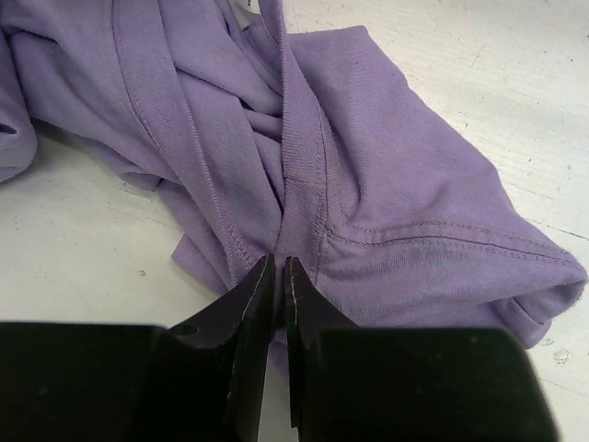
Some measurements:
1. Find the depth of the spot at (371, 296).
13.7cm.
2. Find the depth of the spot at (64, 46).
13.7cm.
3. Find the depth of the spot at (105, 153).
16.1cm.
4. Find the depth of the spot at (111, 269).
16.2cm.
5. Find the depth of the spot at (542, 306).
13.9cm.
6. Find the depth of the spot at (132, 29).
14.2cm.
